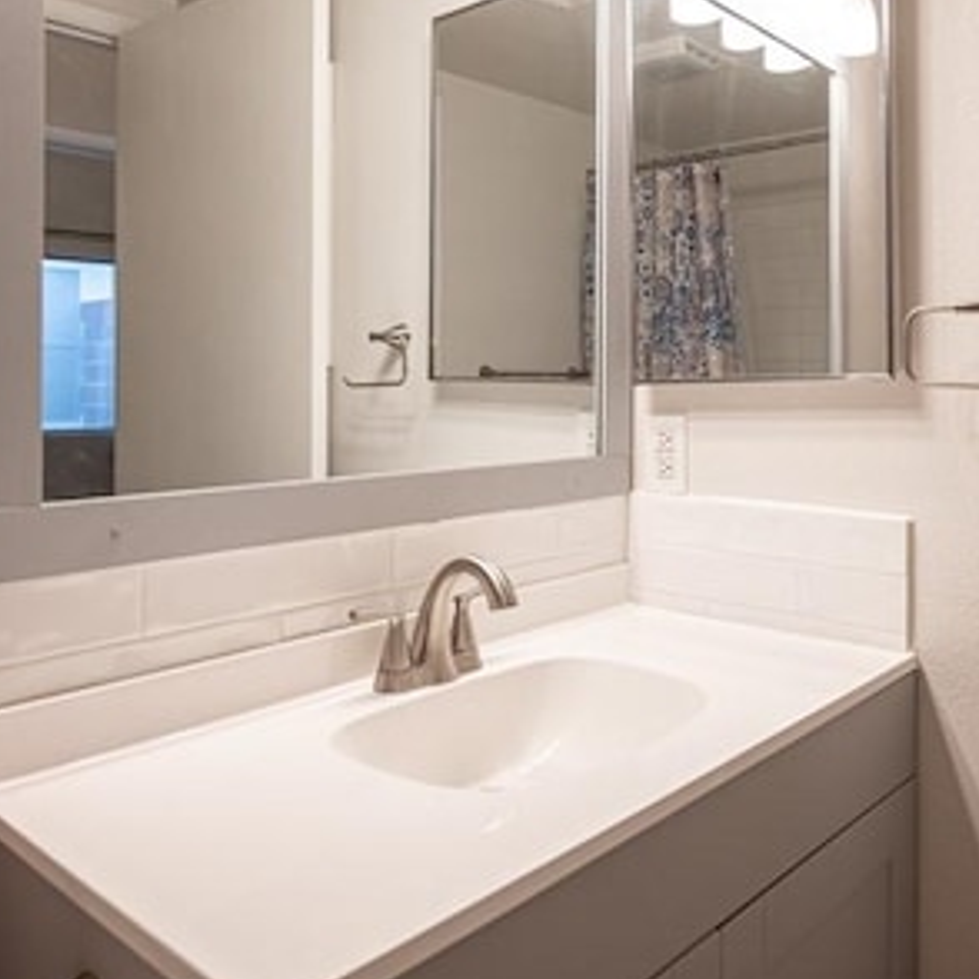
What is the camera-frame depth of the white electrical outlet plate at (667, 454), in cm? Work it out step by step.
Edge pixels: (664, 415), (664, 493)
Physical size across the line of sight ≈ 12.5 cm
Size in pixels = 493 - 415 = 78 px
Focal length ≈ 920 px
Depth = focal length * physical size / size in pixels = 920 * 12.5 / 78 = 147.4 cm
